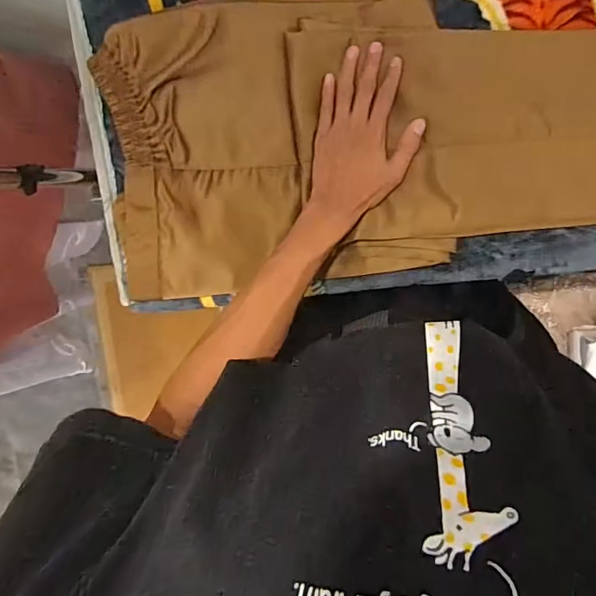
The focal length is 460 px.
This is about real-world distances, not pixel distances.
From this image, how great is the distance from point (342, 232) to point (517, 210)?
7.10 inches

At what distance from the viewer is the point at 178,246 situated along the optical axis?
1.782 ft

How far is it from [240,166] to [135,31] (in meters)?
0.177

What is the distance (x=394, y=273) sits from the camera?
50.8 cm

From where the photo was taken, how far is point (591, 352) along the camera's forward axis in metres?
0.788

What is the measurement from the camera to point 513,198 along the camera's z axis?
44.7 centimetres

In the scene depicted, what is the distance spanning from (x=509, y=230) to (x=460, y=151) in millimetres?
95

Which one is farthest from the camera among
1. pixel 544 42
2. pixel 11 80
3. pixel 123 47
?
pixel 11 80

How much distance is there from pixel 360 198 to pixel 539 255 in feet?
0.661

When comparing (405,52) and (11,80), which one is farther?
(11,80)

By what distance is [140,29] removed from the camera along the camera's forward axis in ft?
1.550

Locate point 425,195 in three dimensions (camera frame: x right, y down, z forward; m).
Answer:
(0.134, -0.108, 0.465)

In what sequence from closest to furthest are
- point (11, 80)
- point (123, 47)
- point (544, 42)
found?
point (544, 42) < point (123, 47) < point (11, 80)

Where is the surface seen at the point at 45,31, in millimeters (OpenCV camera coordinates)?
(-442, -470, 797)

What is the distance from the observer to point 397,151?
1.489ft

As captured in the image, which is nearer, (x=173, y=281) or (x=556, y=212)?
(x=556, y=212)

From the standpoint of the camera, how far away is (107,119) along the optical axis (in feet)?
1.777

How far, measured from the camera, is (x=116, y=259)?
0.584m

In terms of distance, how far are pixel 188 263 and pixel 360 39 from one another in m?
0.311

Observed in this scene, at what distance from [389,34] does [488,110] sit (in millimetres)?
129

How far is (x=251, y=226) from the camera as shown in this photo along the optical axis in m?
0.505

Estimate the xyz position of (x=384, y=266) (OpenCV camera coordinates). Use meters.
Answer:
(0.096, -0.037, 0.502)
